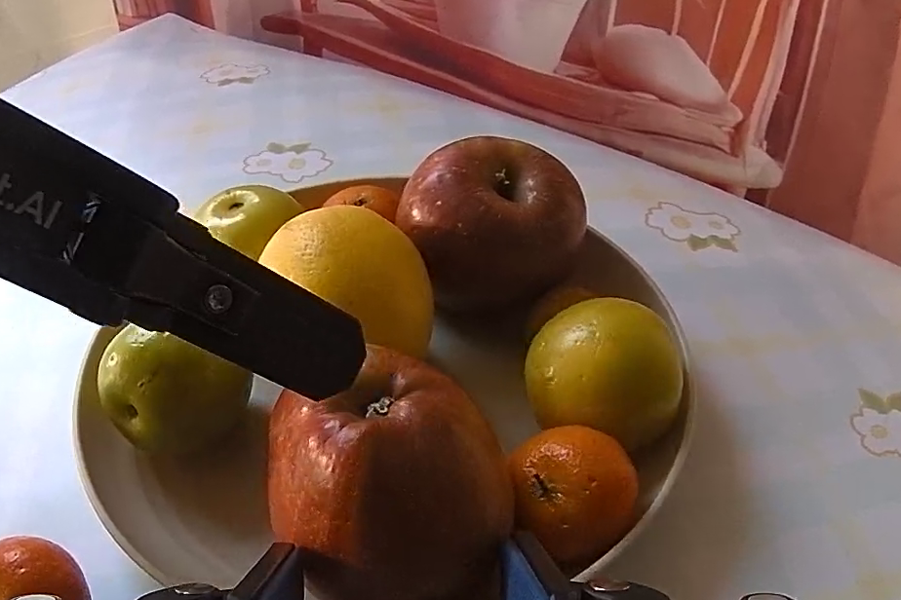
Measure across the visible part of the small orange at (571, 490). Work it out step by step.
Physical size ≈ 3.5 cm
Edges: (530, 436), (613, 544)
Size in the image = √((613 - 530)² + (544 - 436)²) = 136 px
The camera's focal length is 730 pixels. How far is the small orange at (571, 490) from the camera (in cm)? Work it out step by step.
Distance from the camera = focal length × physical size / size in the image = 730 × 3.5 / 136 = 18.8 cm
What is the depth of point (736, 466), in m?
0.222
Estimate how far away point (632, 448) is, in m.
0.198
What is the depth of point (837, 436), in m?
0.227
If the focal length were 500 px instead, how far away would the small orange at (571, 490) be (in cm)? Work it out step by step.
Distance from the camera = focal length × physical size / size in the image = 500 × 3.5 / 136 = 12.9 cm
